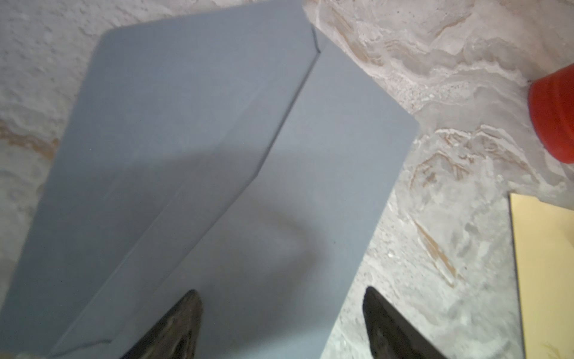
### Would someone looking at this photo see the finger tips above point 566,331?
Yes

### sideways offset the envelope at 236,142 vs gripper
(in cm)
Left: 2.6 cm

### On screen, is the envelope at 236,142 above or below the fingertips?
Above

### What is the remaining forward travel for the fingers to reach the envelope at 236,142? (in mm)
About 49 mm

